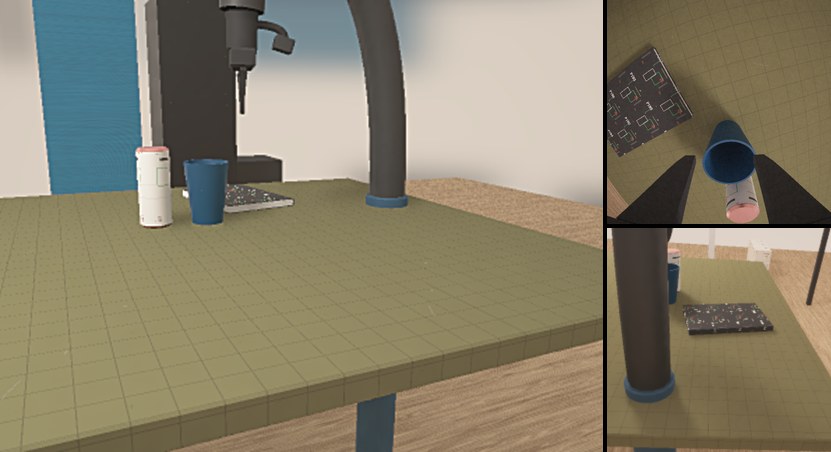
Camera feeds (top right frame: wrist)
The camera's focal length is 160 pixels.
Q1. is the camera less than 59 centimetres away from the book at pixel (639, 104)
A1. yes

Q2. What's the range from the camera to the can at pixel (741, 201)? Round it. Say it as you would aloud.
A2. twenty-one centimetres

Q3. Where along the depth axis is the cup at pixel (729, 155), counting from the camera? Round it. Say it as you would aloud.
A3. twenty-nine centimetres

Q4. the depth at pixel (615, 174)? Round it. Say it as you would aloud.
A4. thirty-six centimetres

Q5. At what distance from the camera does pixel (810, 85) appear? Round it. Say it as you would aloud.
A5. twenty-eight centimetres

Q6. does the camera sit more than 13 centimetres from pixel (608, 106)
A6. yes

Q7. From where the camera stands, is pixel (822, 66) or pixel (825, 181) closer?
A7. pixel (822, 66)

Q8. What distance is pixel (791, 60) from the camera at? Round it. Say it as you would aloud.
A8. twenty-seven centimetres

